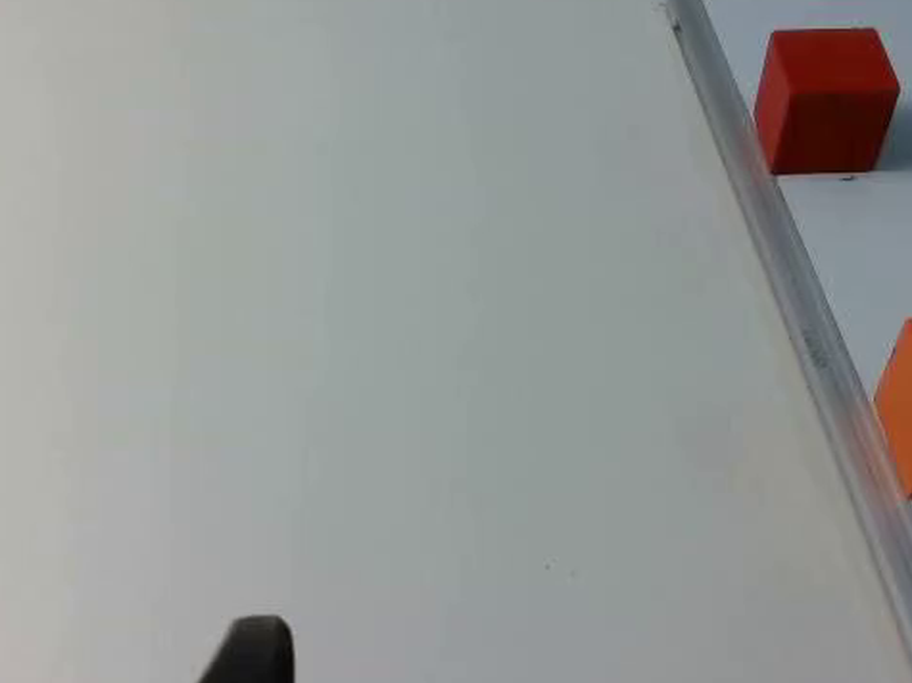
Could you tell me the width of the red cube @ [824, 98]? A rough figure will do. Don't use digits.

Seven centimetres

